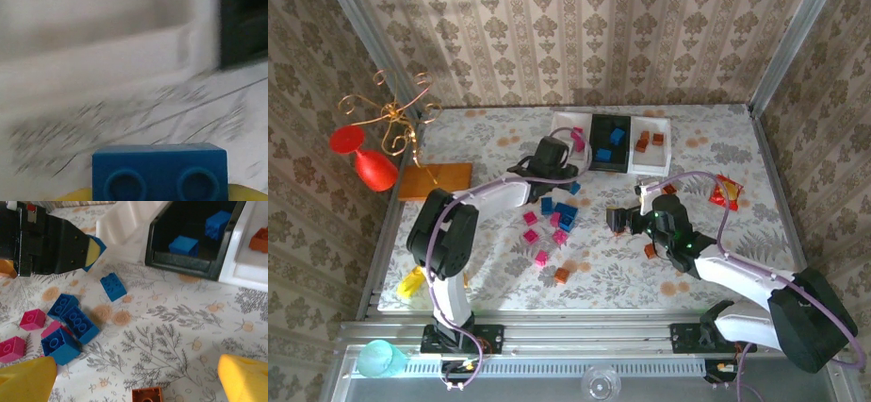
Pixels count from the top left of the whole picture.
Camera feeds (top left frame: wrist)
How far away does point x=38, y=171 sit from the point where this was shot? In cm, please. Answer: 18.2
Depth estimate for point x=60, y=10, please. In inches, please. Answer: 8.1
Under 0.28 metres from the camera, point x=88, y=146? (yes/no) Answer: Yes.
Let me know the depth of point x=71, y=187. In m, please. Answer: 0.181
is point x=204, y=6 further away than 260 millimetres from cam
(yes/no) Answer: No.
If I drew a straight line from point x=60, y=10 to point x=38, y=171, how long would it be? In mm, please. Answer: 92
